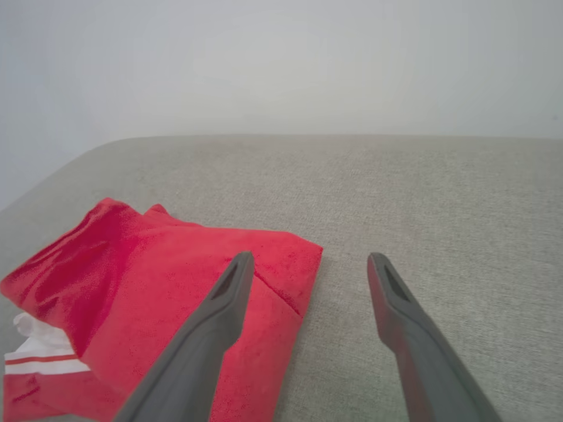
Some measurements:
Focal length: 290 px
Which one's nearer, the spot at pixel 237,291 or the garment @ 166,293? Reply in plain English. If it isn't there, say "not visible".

I'd say the spot at pixel 237,291.

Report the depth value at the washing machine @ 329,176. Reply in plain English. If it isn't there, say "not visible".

not visible

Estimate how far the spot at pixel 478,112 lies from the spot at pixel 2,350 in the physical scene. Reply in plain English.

About 67.3 cm.

